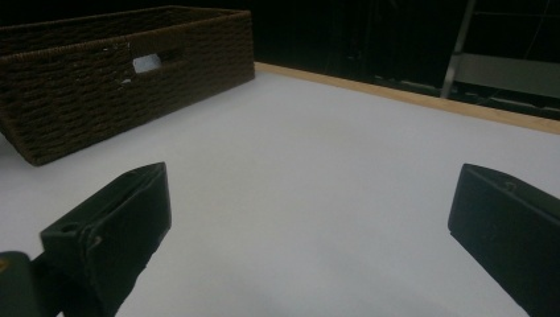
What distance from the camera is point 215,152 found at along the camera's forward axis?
0.347 meters

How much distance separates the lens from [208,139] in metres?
0.373

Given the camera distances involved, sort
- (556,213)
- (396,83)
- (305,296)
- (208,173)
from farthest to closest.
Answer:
(396,83), (208,173), (305,296), (556,213)

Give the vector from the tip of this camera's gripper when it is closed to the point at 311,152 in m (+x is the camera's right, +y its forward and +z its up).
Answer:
(0.028, 0.225, 0.013)

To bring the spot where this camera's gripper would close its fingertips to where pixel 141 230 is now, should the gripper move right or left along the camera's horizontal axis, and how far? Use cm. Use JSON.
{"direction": "left", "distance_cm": 4.3}

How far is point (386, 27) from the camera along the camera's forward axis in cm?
192.4

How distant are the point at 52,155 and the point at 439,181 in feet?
1.425

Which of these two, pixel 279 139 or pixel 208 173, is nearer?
pixel 208 173

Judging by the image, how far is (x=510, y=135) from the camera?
0.350m

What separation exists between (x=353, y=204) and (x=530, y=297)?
0.196 meters

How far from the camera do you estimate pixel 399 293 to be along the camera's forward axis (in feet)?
0.630

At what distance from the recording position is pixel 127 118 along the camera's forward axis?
0.394 meters

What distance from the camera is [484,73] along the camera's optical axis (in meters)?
1.431

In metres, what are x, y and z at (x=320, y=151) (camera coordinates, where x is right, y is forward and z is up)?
(0.048, 0.339, 0.008)

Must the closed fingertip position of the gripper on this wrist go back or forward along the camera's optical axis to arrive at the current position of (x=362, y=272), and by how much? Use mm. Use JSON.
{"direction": "forward", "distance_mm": 94}

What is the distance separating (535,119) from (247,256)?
0.468m

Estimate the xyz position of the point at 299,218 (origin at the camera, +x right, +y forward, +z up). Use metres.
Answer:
(0.017, 0.252, -0.053)

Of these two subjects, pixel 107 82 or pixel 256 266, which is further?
pixel 107 82

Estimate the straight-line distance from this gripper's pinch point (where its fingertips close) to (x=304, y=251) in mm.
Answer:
130

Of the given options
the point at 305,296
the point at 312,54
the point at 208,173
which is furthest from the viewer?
the point at 312,54

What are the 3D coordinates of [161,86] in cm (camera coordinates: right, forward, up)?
(-17.1, 41.6, 10.4)

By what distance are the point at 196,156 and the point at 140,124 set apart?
0.428 feet

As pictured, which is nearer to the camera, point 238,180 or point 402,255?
point 402,255

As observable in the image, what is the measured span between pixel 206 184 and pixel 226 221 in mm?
60

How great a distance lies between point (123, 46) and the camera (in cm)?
36.2

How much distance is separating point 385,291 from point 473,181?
14.0 centimetres

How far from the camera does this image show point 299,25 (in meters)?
1.605
